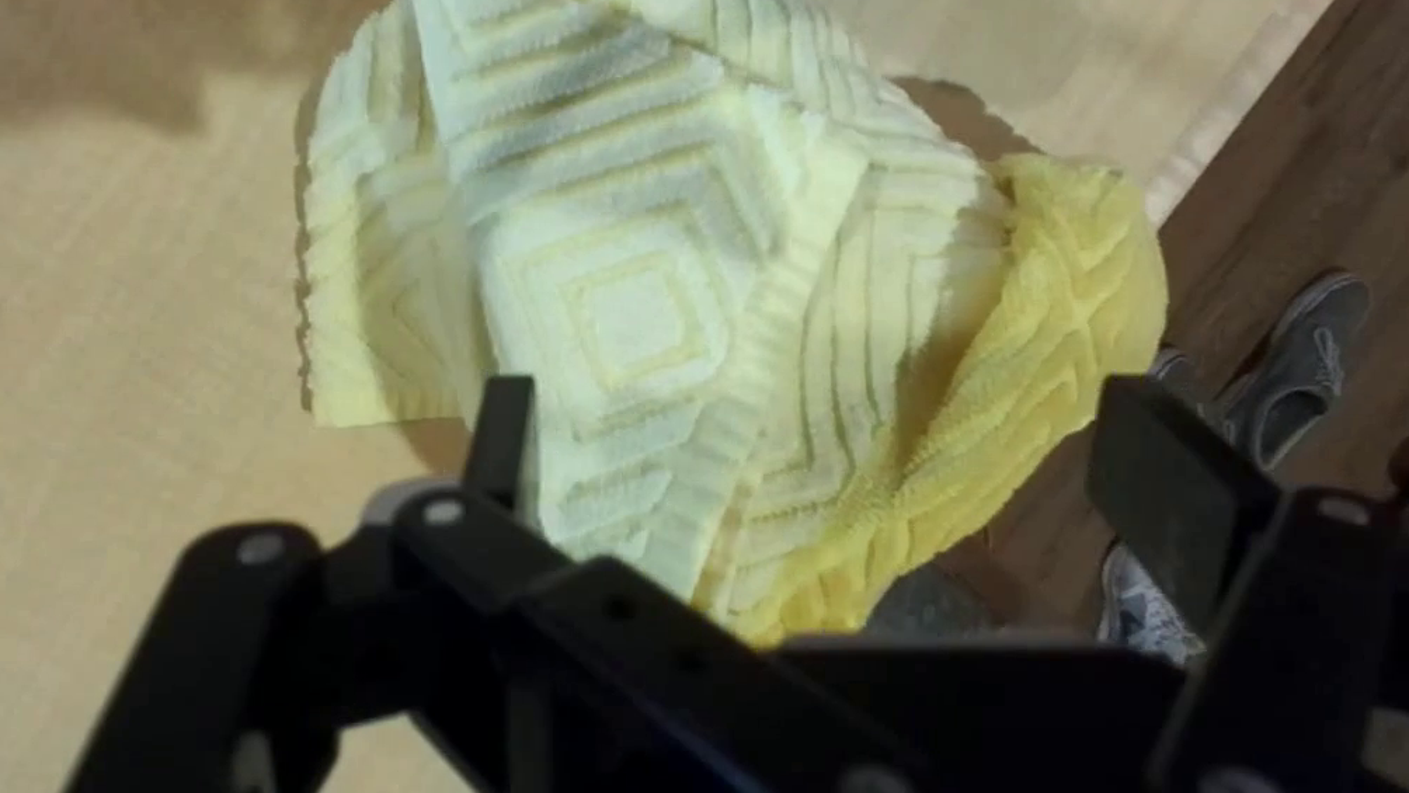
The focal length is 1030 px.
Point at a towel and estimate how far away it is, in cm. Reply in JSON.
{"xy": [644, 209], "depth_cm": 21.5}
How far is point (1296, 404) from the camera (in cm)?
136.9
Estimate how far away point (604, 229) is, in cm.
21.3
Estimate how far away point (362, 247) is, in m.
0.27
